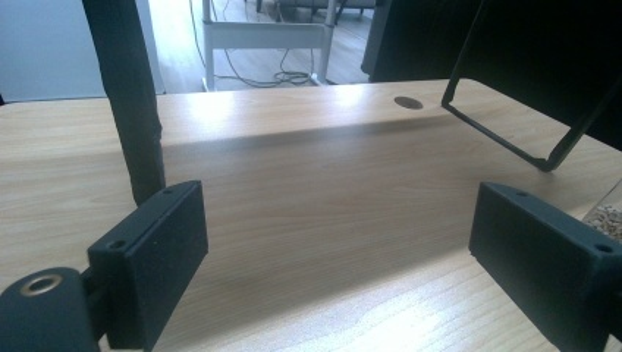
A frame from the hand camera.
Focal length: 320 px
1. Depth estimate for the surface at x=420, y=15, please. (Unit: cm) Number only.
130.7
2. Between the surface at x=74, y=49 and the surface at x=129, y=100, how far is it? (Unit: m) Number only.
1.562
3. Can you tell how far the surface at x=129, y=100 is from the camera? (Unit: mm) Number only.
120
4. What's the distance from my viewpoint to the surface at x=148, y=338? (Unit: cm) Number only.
6.6
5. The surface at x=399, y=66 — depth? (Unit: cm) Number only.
146.9
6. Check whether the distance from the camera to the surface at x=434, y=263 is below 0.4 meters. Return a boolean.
True
